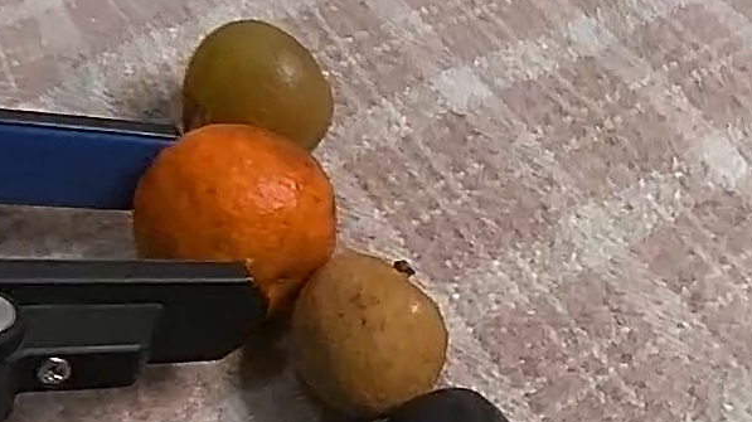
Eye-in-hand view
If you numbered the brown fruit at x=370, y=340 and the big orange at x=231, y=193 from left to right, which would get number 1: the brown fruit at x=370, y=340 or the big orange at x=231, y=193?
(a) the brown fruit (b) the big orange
(b)
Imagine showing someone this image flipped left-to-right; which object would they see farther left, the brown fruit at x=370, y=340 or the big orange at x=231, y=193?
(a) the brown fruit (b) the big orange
(a)
